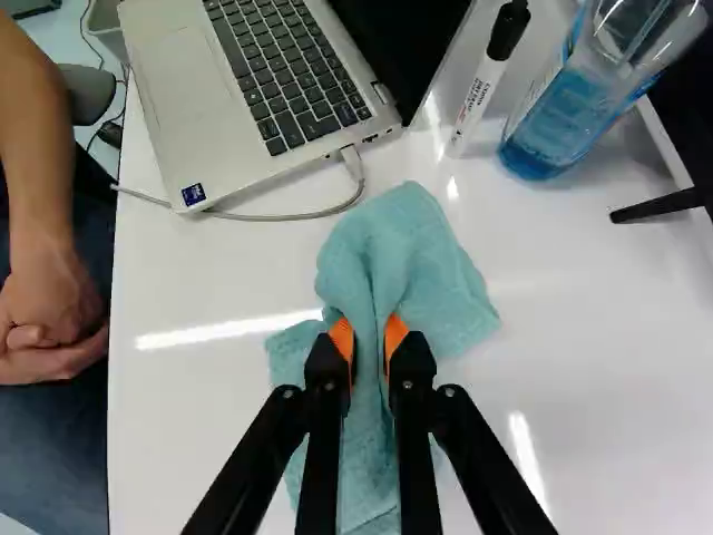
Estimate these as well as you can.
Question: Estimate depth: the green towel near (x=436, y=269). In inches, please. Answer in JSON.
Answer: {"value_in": 7.6}

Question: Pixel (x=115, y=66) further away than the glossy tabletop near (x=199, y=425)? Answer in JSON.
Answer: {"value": true}

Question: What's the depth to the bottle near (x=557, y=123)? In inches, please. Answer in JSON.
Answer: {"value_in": 7.5}

